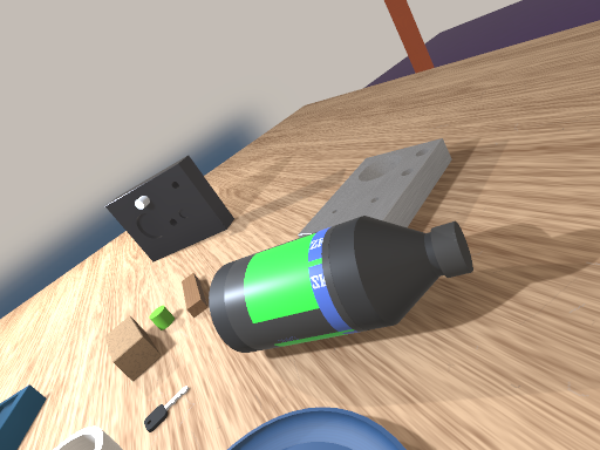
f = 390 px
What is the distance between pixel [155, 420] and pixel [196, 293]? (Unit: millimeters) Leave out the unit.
153
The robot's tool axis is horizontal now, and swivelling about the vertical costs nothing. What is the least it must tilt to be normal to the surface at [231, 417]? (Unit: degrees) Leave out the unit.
90
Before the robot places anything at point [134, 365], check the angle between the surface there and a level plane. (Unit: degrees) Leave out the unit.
90
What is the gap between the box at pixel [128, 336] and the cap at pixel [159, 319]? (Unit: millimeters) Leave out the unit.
13
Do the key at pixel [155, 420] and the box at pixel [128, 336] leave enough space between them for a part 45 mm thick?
Yes
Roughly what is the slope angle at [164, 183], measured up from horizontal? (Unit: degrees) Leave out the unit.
90
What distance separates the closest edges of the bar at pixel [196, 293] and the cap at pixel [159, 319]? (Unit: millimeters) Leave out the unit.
22
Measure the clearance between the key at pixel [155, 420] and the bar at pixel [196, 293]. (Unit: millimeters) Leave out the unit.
107
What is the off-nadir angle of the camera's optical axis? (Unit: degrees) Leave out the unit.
69
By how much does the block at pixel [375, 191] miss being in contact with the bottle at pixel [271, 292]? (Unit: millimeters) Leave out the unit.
34
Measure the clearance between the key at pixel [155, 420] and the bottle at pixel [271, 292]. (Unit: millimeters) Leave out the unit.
64
